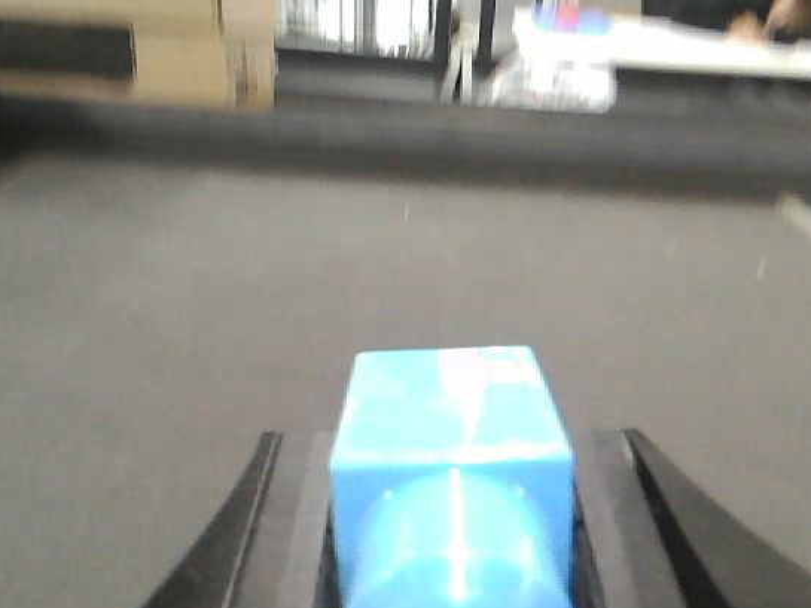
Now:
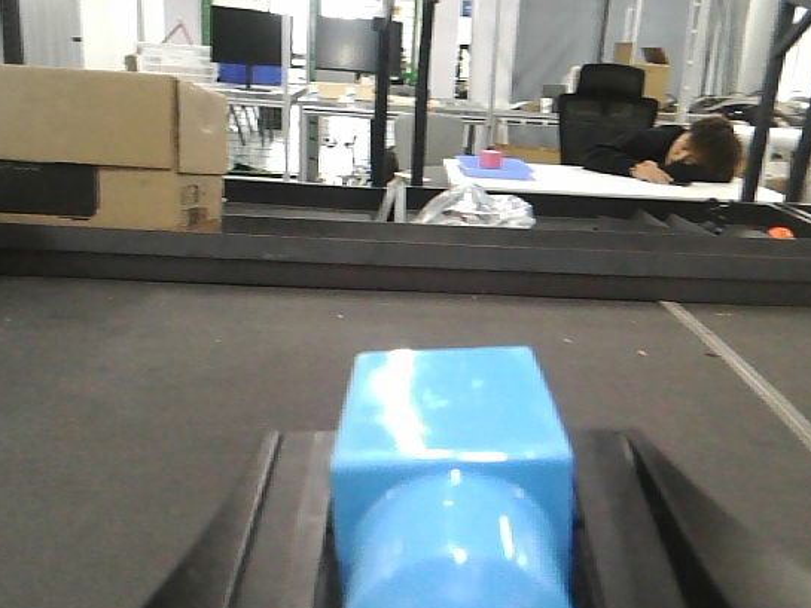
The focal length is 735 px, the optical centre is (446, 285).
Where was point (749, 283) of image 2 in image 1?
out of view
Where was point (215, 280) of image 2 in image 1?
[268, 167]
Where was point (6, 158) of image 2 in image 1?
[34, 21]
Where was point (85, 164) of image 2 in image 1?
[120, 30]
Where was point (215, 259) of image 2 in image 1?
[267, 143]
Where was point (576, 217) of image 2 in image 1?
[663, 94]
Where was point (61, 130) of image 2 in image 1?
out of view
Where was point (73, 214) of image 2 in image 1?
[111, 88]
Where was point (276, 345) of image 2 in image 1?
[336, 249]
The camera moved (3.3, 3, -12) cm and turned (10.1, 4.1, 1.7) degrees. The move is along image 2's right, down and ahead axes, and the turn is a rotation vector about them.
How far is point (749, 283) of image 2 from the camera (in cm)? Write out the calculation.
In image 1: out of view, so can't triangulate
Depth by eye ≈ 113.9 cm
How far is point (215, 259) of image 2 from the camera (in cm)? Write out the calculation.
In image 1: (267, 143)
Lens distortion: small
Without the rotation = (267, 143) rotated by (-10.1, -4.1, -1.7) degrees = (212, 279)
Disparity in y = 279 − 259 = 20 px
Pixels from centre = 279 − 285 = -6 px
Depth = (focal length × move down − pixels from centre × move ahead) / disparity = (735 × 3 − (-6) × (-12)) / 20 = (2205 − 72) / 20 = 2133 / 20 = 106.7 cm
